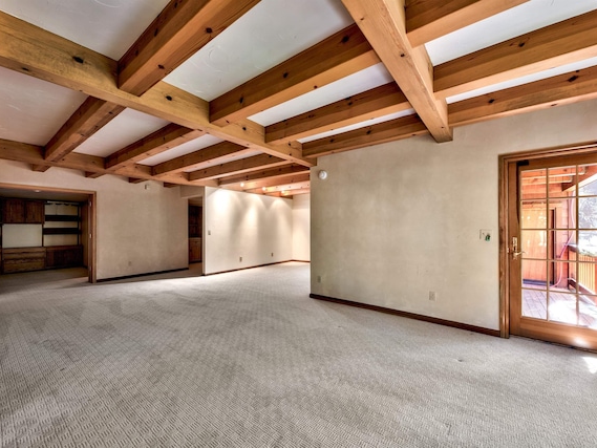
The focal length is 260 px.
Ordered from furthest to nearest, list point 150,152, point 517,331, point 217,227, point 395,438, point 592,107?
point 217,227, point 150,152, point 517,331, point 592,107, point 395,438

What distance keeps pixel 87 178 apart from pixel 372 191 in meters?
6.07

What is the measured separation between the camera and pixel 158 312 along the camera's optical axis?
3806 millimetres

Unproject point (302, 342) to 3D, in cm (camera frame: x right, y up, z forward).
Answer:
(5, -124, 275)

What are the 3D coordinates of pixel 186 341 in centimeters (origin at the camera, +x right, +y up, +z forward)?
(-118, -123, 281)

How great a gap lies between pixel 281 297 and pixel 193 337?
183cm

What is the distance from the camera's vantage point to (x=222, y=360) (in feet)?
7.88

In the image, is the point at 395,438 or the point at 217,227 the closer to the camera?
the point at 395,438

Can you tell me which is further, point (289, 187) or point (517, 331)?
point (289, 187)

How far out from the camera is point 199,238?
9519 mm

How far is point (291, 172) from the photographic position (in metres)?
5.31

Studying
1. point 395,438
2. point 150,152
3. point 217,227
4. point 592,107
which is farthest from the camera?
point 217,227

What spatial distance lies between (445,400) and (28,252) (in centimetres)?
1040

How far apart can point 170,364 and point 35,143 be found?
4.21 m

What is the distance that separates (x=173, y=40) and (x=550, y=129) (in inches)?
134

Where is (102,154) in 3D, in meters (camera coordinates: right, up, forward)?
(-3.44, 1.22, 4.75)

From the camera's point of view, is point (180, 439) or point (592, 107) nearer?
point (180, 439)

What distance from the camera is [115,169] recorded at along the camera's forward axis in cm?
487

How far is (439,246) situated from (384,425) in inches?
88.1

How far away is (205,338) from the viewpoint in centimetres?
289

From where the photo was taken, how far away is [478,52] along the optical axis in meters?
1.90

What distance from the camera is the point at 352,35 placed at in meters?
1.68

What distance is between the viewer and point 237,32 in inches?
67.3
